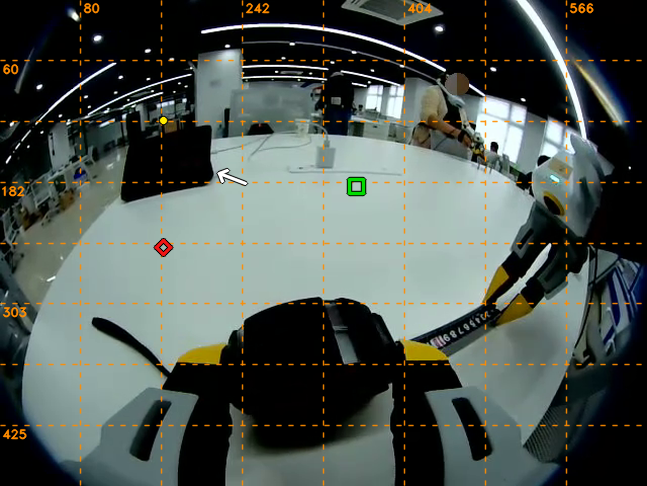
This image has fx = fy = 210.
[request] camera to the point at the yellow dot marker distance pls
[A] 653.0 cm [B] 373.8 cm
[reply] B
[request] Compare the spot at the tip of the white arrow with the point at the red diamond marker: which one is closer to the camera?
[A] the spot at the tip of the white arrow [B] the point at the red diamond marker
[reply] B
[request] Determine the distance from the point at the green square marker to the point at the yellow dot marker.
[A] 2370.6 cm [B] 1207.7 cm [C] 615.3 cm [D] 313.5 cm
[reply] C
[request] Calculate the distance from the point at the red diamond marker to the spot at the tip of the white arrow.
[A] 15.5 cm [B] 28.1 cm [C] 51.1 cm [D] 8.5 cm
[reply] B
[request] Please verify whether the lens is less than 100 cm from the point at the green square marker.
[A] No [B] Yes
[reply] B
